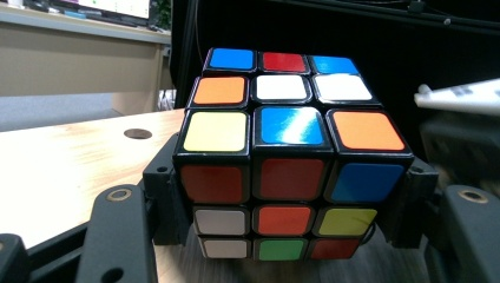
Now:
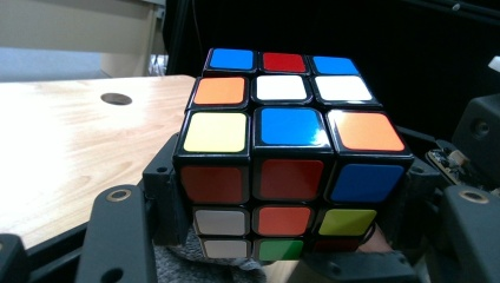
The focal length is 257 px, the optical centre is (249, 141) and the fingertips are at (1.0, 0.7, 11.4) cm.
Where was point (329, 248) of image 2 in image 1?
[357, 242]
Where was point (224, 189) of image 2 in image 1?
[275, 185]
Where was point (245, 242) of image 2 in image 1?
[302, 241]
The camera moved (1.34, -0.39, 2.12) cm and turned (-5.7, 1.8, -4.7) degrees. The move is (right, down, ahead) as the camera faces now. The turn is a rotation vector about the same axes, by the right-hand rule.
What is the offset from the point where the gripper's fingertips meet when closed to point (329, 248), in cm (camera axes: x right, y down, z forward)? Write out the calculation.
Same point in image 1: (357, 242)
Lens distortion: small
With the camera's turn undone = (357, 242) rotated by (5.7, -1.8, 4.7) degrees = (337, 220)
Disparity in y = 220 - 248 = -28 px
Pixels from centre = 220 - 141 = 79 px
Depth = (focal length × move down - pixels from centre × move ahead) / disparity = (257 × (-0.39) - 79 × 2.12) / (-28) = (-100.23 - 167.48) / (-28) = -267.71 / (-28) = 9.6 cm
Right of the camera = (x - centre x) × depth / focal length = (329 - 249) × 9.6 / 257 = 3.0 cm
Down from the camera = (y - centre y) × depth / focal length = (248 - 141) × 9.6 / 257 = 4.0 cm
From the fingertips = (right, down, depth) - fingertips = (3.0, 4.0, 9.6) - (1.0, 0.7, 11.4) = (2.0, 3.3, -1.8) cm
If I closed now, would that point be between the fingertips? no
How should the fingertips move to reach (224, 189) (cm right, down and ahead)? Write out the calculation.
Same point in image 1: (275, 185)
Lens distortion: small
With the camera's turn undone = (275, 185) rotated by (5.7, -1.8, 4.7) degrees = (264, 161)
Disparity in x = 264 - 224 = 40 px
Pixels from centre = 264 - 249 = 15 px
Depth = (focal length × move right - pixels from centre × move ahead) / disparity = (257 × 1.34 - 15 × 2.12) / 40 = (344.38 - 31.8) / 40 = 312.58 / 40 = 7.8 cm
Right of the camera = (x - centre x) × depth / focal length = (224 - 249) × 7.8 / 257 = -0.8 cm
Down from the camera = (y - centre y) × depth / focal length = (189 - 141) × 7.8 / 257 = 1.5 cm
From the fingertips = (right, down, depth) - fingertips = (-0.8, 1.5, 7.8) - (1.0, 0.7, 11.4) = (-1.8, 0.8, -3.6) cm
If I closed now, would that point be between the fingertips? maybe
